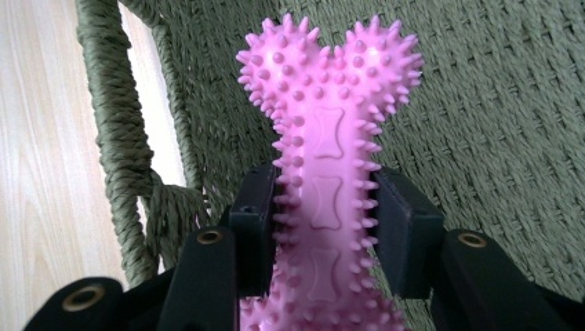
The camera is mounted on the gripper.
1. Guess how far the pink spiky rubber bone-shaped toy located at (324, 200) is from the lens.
73 millimeters
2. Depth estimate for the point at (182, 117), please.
136 millimeters
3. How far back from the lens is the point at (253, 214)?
67 millimeters
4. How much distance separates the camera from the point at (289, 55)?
76 millimeters
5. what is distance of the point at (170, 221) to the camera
97 millimeters
